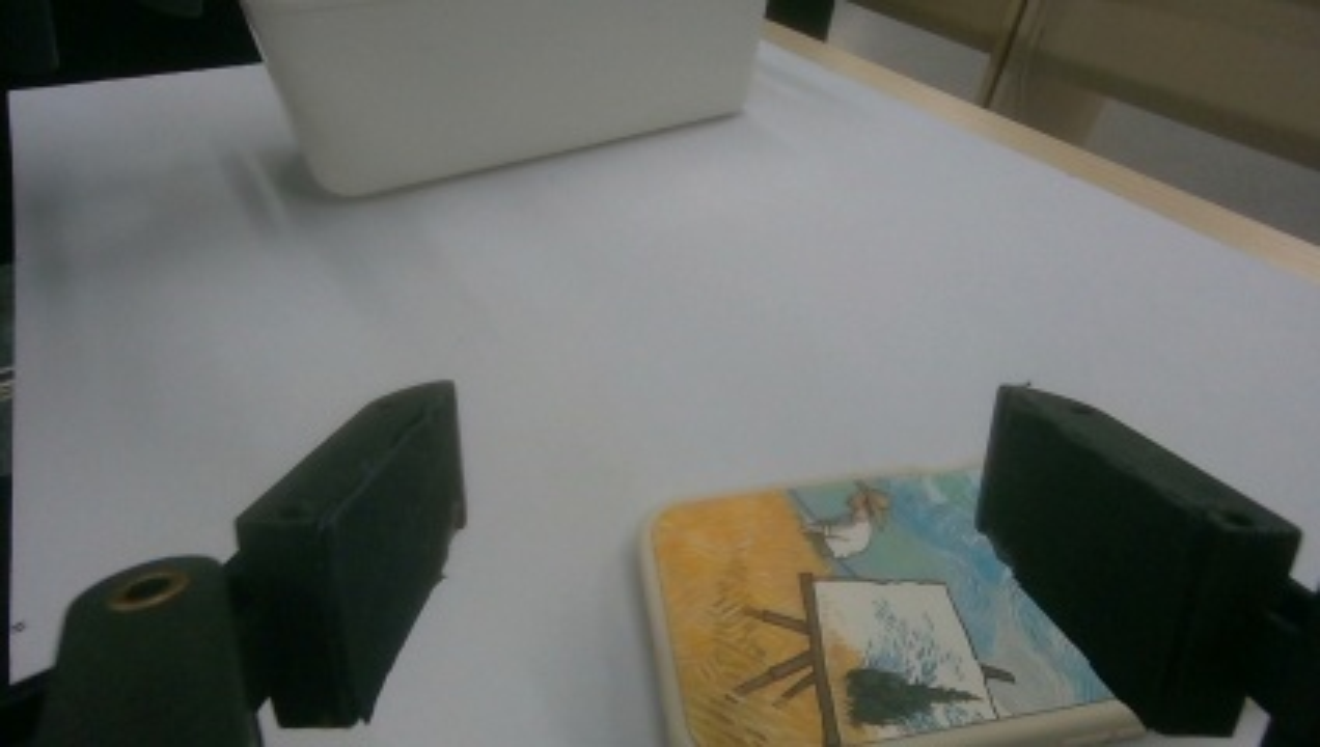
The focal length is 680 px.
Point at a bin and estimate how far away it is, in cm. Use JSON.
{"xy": [496, 79], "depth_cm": 33.3}
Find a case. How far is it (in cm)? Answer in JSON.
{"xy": [842, 620], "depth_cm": 17.4}
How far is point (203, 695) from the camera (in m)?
0.048
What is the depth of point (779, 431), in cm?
23.8
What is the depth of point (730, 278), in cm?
30.4
